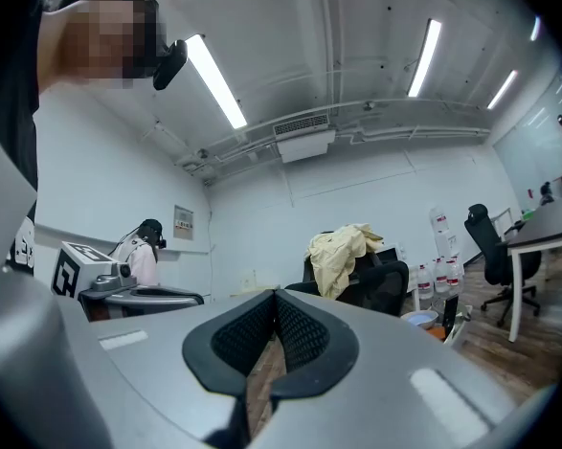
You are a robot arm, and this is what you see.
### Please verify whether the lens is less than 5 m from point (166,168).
yes

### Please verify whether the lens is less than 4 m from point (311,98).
yes

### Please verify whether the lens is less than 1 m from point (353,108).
no

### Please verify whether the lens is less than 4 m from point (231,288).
yes

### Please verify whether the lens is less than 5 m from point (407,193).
yes

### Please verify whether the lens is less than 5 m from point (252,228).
yes

